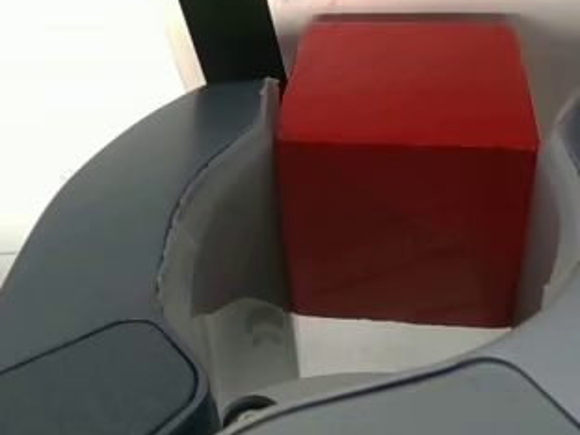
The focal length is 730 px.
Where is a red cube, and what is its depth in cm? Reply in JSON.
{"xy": [404, 136], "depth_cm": 10.7}
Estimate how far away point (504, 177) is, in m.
0.106
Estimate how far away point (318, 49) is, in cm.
13.1
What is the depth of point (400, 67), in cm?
12.3
